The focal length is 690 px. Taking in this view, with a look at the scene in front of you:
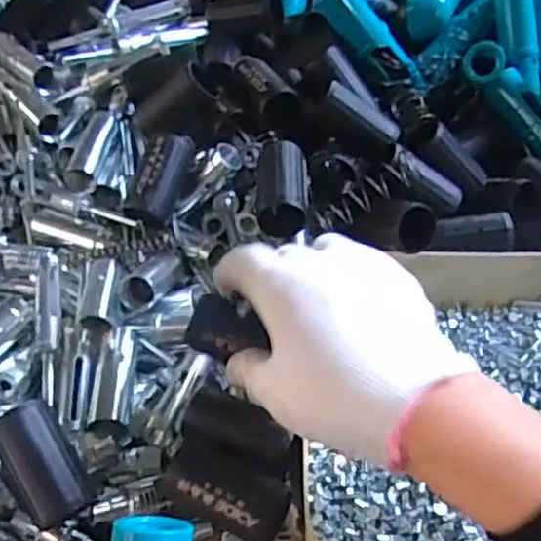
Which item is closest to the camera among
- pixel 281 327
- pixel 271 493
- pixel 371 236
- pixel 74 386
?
pixel 281 327

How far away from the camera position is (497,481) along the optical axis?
26.3cm

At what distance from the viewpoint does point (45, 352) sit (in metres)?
0.43

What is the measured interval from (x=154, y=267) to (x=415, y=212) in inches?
6.94

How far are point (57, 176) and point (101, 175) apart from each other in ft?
0.16

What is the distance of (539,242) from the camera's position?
1.719 feet

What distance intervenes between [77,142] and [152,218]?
105 mm

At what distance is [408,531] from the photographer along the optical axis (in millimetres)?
338

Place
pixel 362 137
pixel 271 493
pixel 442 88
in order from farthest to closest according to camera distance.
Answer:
pixel 442 88
pixel 362 137
pixel 271 493

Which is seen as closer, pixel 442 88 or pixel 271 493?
pixel 271 493

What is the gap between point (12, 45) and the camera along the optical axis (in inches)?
25.76

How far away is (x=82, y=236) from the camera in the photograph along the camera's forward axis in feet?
1.65

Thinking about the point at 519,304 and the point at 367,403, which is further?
the point at 519,304

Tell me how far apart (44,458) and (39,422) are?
0.73 inches

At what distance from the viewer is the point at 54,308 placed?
1.458ft

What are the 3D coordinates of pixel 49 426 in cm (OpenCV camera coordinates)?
(-11.4, 8.0, 35.0)

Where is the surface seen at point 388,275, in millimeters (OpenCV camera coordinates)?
(57, 3, 331)

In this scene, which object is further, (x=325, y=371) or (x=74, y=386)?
(x=74, y=386)

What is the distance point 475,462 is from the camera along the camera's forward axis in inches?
10.46

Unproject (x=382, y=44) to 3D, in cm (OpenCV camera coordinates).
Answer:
(8.9, -17.9, 56.0)

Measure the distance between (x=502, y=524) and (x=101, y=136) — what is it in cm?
40.6

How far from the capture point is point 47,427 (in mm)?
348

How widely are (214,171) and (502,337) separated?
234 millimetres
